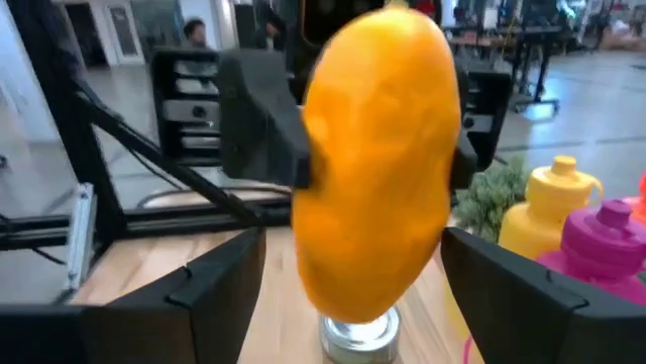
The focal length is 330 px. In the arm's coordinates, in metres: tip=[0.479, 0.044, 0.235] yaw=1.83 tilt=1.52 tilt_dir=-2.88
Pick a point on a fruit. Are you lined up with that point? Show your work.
Fruit: at (373, 173)
Spot straight below the gripper: (354, 239)
Gap right in the picture ≈ 0.004 m
Gap up in the picture ≈ -0.010 m (measured in the arm's xy plane; from this camera angle, the point appears above the landing spot)
Picture right, in the arm's axes = (cos(yaw), sin(yaw)) = (cos(1.83), sin(1.83)) = (-0.256, 0.967)
Picture up, in the arm's axes = (-sin(yaw), cos(yaw)) = (-0.967, -0.256)
Move = gap right * picture right + gap up * picture up = 0.004 * (-0.256, 0.967) + (-0.010) * (-0.967, -0.256) = (0.009, 0.006) m
Goal = tip + move = (0.479, 0.044) + (0.009, 0.006) = (0.488, 0.050) m
Distance to move = sqrt(0.009^2 + 0.006^2) = 0.011 m
Lined up (within 0.02 m)? 0.011 < 0.02, so yes
